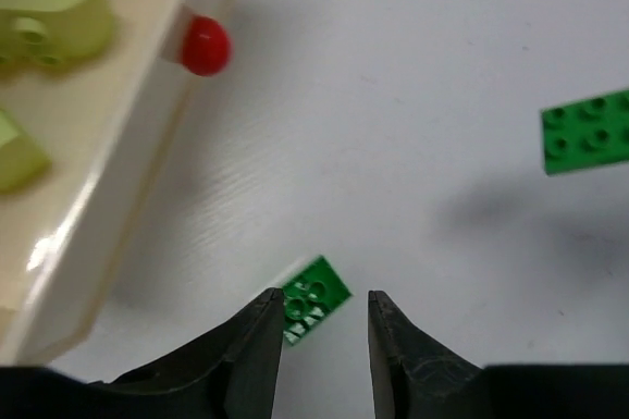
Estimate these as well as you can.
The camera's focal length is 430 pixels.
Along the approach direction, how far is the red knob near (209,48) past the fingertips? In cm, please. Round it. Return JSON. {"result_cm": 6}
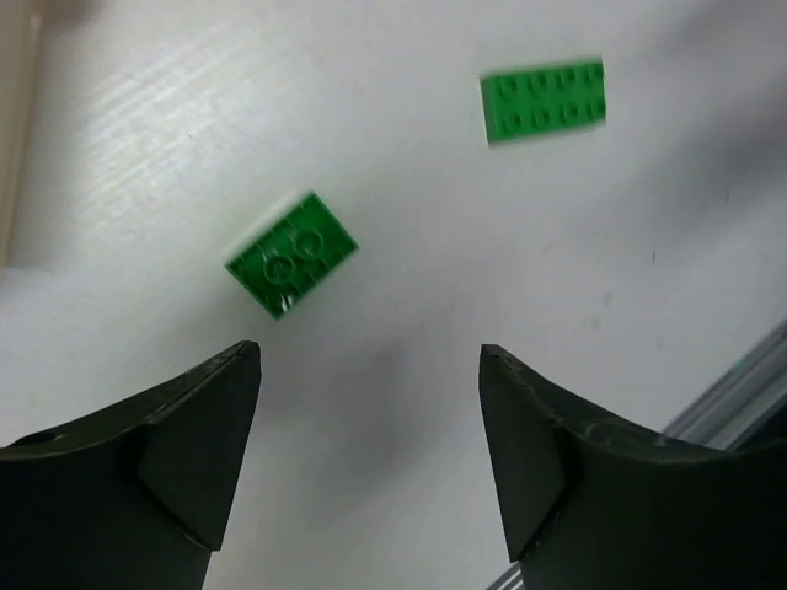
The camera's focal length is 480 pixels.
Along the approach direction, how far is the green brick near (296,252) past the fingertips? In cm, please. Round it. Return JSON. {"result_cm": 6}
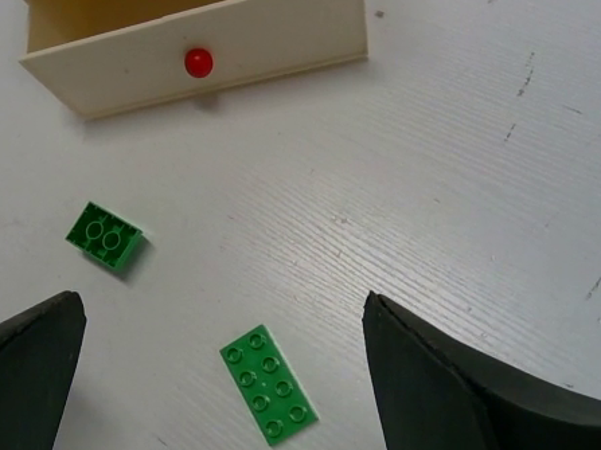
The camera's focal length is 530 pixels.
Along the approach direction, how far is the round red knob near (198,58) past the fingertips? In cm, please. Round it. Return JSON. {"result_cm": 23}
